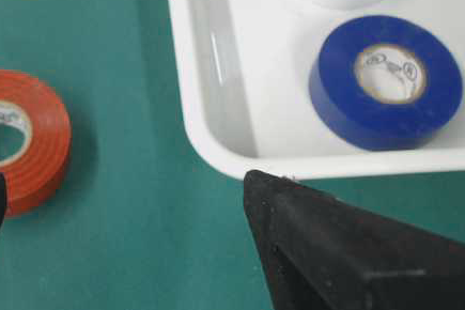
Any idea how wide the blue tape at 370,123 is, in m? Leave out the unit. 0.072
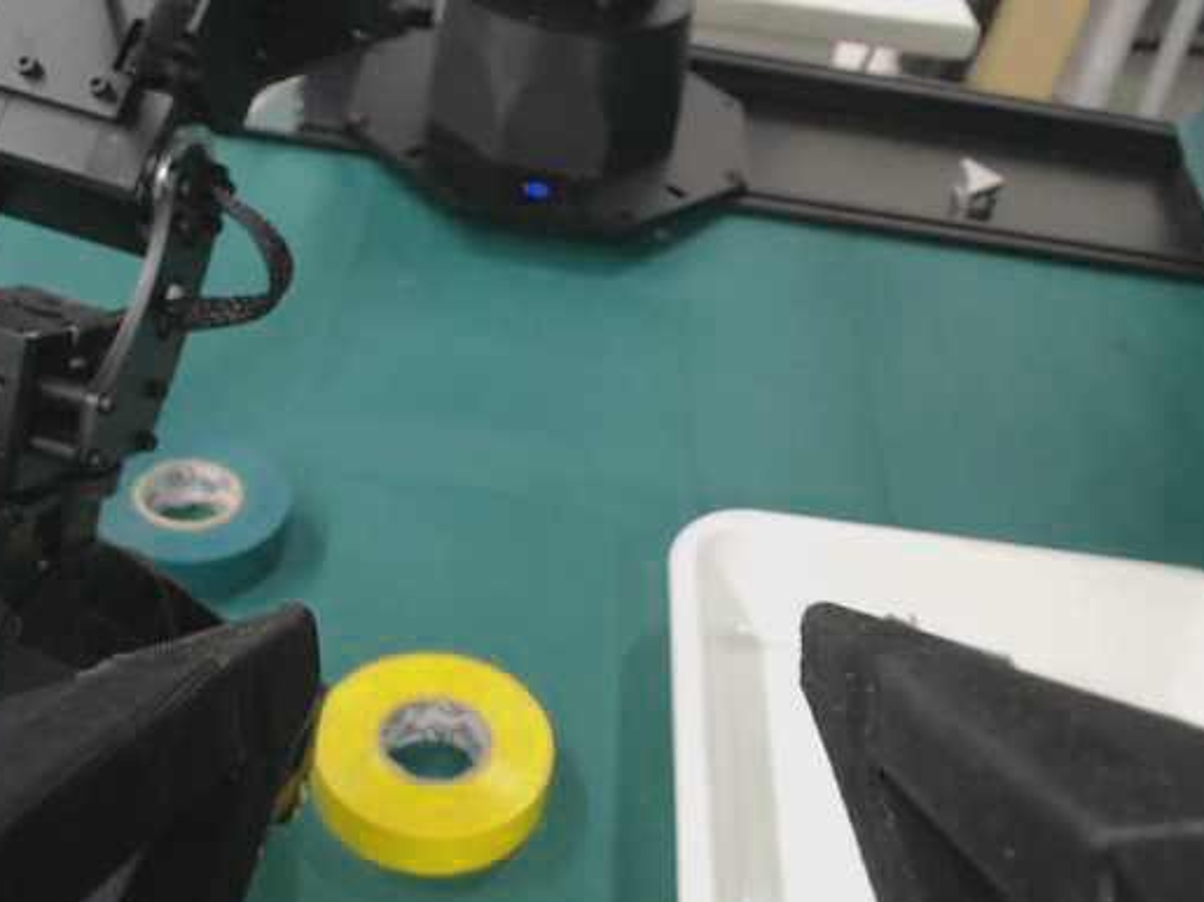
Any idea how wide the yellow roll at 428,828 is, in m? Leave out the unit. 0.069
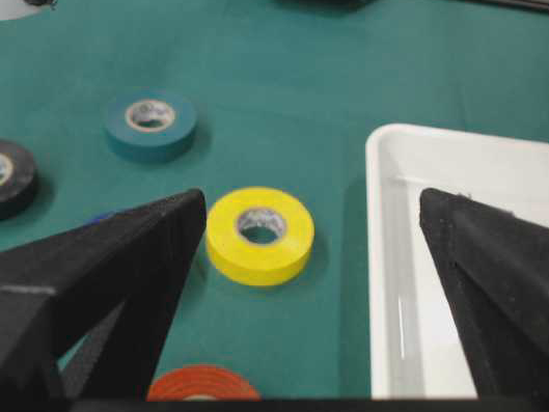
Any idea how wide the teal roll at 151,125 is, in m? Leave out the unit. 0.065
